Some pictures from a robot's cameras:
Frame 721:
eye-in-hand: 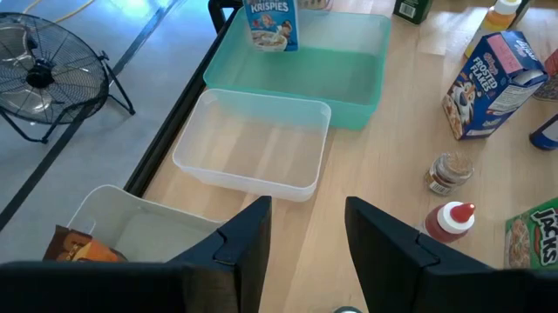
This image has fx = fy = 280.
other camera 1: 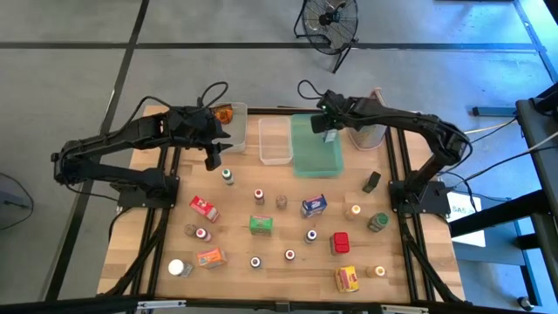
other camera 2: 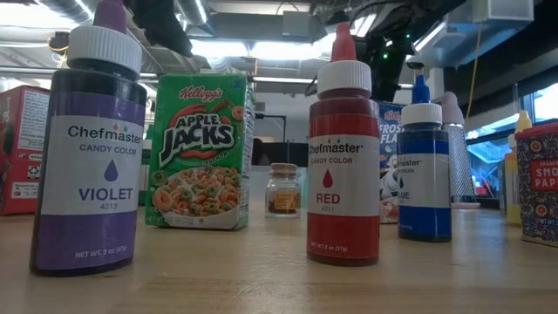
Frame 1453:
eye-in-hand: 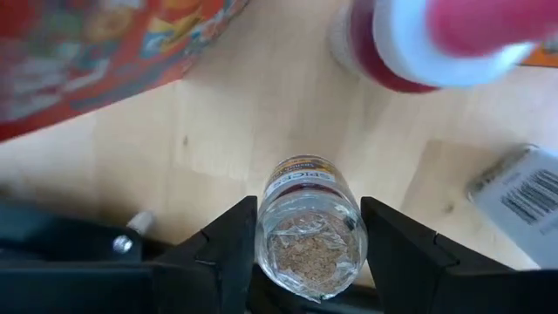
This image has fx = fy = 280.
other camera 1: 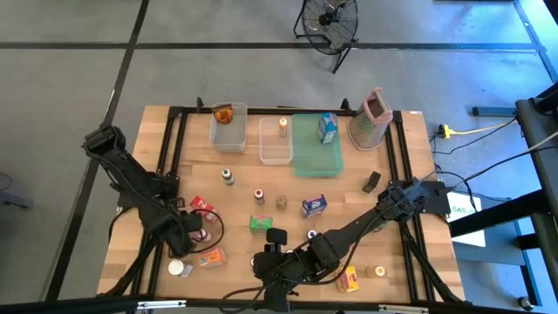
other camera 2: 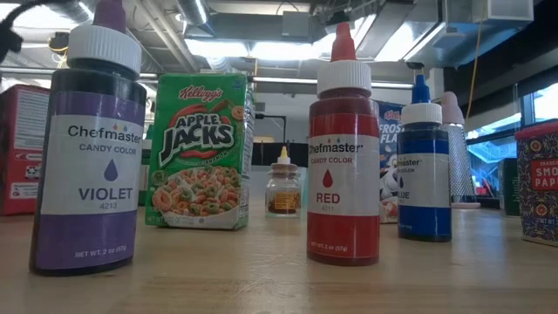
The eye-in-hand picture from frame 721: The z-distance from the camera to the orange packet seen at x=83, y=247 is 281 mm.
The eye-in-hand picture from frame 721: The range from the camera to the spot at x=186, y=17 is 2033 mm.
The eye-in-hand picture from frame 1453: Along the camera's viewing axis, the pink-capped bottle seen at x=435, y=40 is 49 mm out.
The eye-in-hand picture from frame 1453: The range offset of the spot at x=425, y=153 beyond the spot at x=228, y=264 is 91 mm.
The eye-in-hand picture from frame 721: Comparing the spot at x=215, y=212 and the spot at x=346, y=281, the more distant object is the spot at x=215, y=212.
